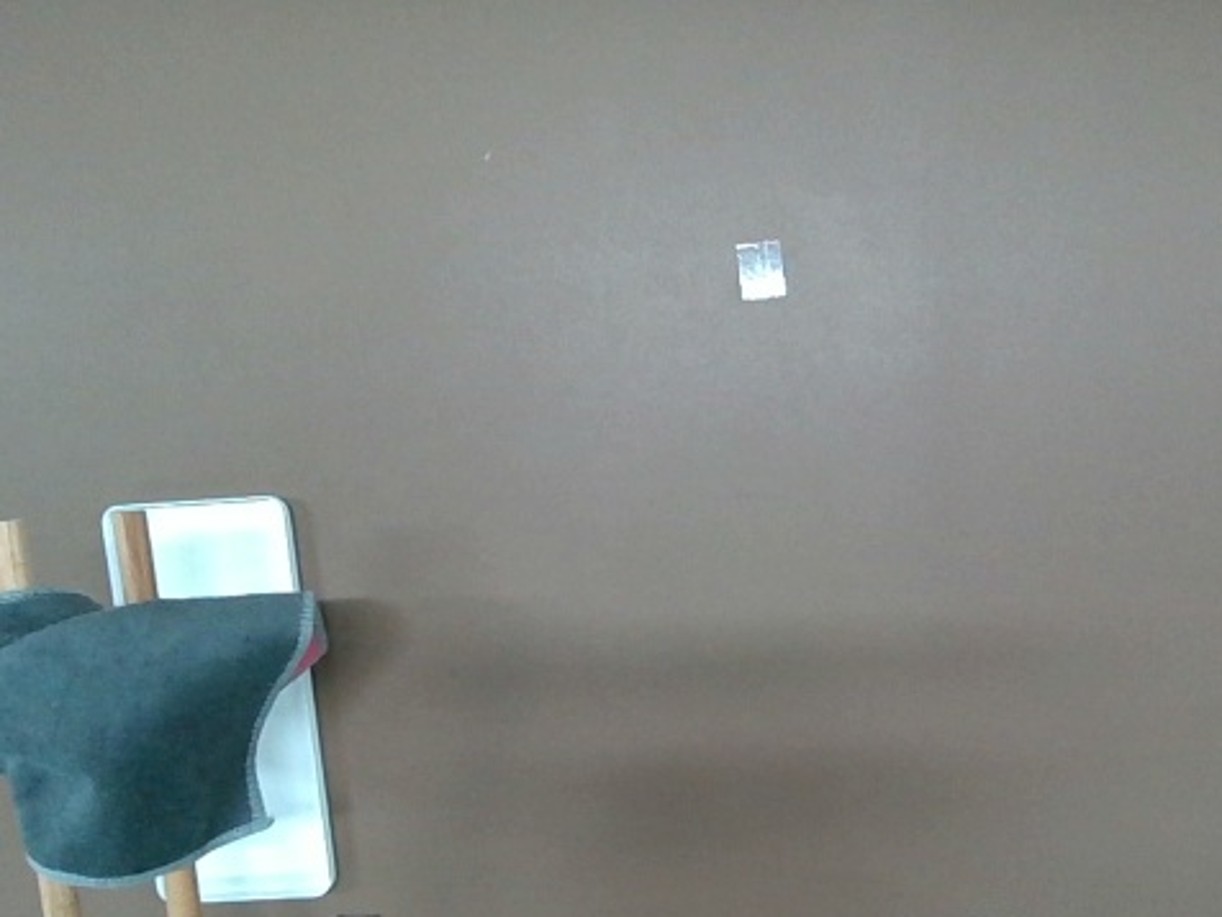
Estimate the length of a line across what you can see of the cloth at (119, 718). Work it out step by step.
Actual size ≈ 12.9 cm
Edges: (117, 885), (122, 608)
Size in the image = sqrt((122 - 117)^2 + (885 - 608)^2) = 277 px
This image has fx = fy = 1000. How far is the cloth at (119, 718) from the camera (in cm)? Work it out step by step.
Distance = focal length * actual size / size in the image = 1000 * 12.9 / 277 = 46.6 cm
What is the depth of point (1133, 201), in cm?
53.5
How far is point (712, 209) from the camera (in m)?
0.541
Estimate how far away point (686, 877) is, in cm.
59.7
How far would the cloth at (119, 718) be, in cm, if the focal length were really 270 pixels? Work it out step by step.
Distance = focal length * actual size / size in the image = 270 * 12.9 / 277 = 12.6 cm
